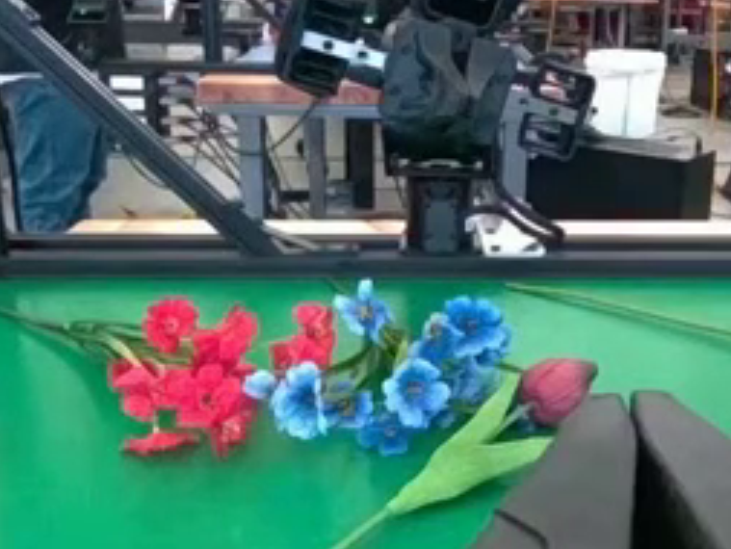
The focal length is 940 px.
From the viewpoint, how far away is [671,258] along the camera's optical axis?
29.42 inches

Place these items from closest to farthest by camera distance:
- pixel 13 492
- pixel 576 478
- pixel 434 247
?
pixel 576 478 → pixel 13 492 → pixel 434 247

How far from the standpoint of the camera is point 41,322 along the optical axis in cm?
67.7

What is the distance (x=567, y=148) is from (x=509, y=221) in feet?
0.672

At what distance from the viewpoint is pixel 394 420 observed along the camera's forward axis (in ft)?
1.592

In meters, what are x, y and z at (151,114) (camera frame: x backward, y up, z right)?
(-2.113, 0.345, -0.448)

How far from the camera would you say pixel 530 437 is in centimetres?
49.3

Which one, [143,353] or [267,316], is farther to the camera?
[267,316]

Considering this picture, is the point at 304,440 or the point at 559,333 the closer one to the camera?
the point at 304,440

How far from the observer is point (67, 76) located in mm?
738

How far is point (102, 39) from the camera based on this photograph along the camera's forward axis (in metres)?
2.186

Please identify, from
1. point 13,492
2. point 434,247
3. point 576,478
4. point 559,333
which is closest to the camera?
point 576,478

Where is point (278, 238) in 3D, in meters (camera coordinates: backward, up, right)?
(-0.780, 0.029, -0.067)

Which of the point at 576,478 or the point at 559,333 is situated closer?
the point at 576,478

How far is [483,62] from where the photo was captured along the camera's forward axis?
0.535m

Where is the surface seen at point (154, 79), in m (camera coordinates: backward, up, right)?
(-2.122, 0.422, -0.444)

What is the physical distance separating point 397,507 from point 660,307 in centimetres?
32.9

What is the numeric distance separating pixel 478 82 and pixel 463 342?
15.2 cm

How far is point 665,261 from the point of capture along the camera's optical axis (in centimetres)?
74.3

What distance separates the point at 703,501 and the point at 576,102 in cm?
53.4

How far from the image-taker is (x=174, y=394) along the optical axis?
50.0 centimetres

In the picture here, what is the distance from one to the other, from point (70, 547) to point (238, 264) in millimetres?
364

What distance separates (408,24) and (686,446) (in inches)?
18.96
